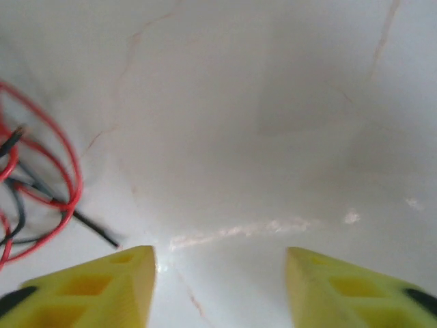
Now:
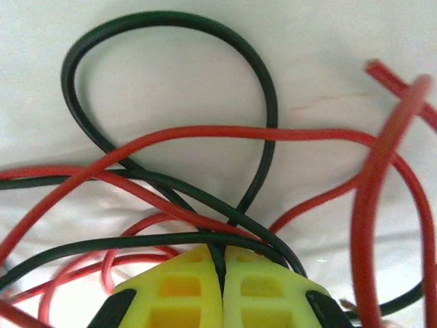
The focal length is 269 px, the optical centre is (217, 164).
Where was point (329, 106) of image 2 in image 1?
[154, 26]
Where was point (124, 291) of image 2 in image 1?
on the gripper
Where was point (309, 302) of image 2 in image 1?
on the gripper
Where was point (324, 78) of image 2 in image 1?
[145, 10]
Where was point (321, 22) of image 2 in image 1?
out of view
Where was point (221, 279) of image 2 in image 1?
on the gripper
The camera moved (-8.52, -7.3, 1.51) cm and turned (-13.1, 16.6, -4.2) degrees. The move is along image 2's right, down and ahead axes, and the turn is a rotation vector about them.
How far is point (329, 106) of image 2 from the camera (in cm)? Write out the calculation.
Same point in image 1: (154, 26)
Lens distortion: small
With the camera's turn undone = (154, 26) rotated by (13.1, -16.6, 4.2) degrees = (59, -100)
Disparity in x = 59 - 329 = -270 px
Pixels from centre = 59 - 217 = -158 px
Depth = (focal length * move right - pixels from centre * move ahead) / disparity = (269 * (-8.52) - (-158) * 1.51) / (-270) = (-2291.88 - (-238.58)) / (-270) = -2053.3 / (-270) = 7.6 cm
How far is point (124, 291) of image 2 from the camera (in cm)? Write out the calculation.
Same point in image 1: it moves with the camera, so can't triangulate
Estimated depth ~ 6.3 cm
